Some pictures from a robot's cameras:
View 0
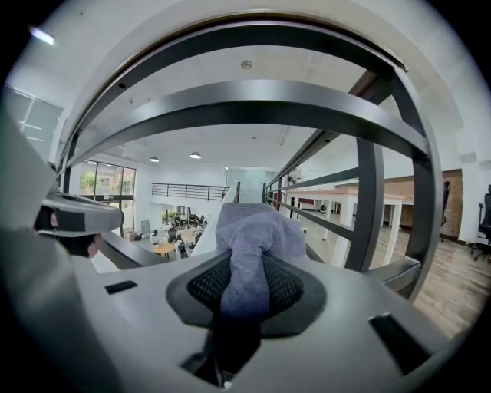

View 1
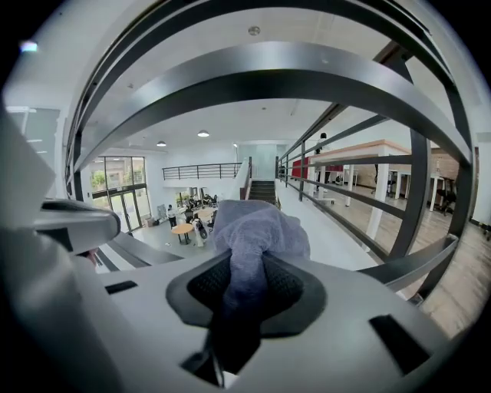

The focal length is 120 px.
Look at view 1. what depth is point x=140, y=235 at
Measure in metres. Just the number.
5.2
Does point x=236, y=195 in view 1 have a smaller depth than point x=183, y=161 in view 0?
Yep
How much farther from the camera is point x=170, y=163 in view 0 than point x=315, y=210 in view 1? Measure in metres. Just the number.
5.9
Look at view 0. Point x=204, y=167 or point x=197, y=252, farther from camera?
point x=204, y=167
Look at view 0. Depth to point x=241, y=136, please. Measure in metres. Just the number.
5.7
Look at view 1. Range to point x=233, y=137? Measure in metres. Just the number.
6.1
